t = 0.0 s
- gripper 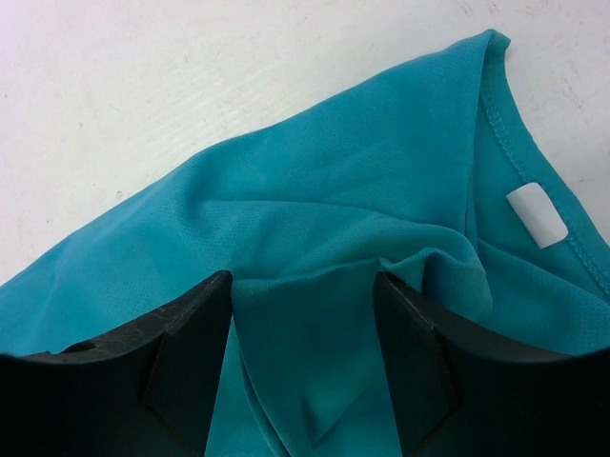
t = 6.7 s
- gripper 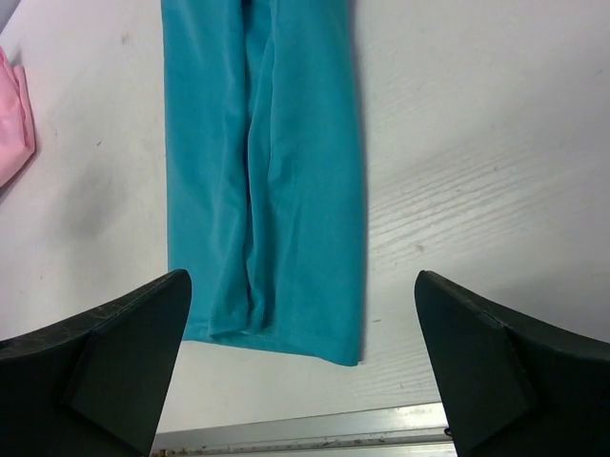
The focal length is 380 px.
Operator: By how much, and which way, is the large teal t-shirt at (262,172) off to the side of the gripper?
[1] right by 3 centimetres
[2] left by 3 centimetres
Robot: [2]
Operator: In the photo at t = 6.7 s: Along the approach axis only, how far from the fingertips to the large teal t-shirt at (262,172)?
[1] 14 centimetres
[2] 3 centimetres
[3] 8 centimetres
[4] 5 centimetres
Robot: [1]
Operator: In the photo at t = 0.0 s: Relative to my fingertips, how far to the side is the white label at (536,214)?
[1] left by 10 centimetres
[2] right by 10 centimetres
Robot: [2]
